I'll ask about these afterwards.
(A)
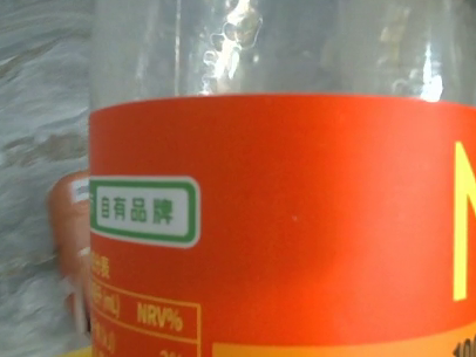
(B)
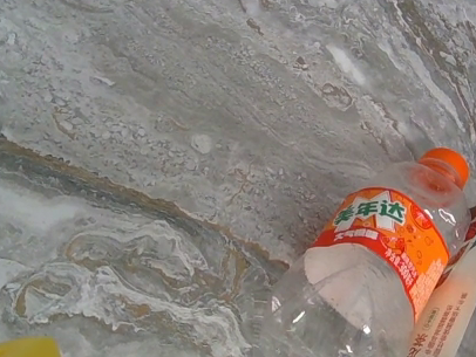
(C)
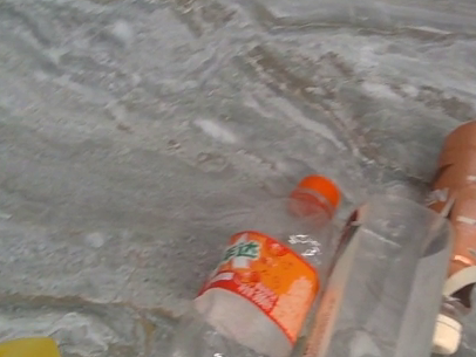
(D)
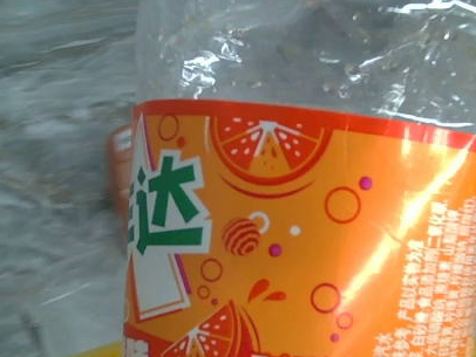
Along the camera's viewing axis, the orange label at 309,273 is 0.05 meters out.
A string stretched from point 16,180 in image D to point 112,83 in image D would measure 0.14 meters.
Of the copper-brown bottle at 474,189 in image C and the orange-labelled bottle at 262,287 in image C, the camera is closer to the orange-labelled bottle.
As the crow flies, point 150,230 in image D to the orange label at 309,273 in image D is 0.02 meters.
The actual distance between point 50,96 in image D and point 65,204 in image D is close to 0.11 meters.
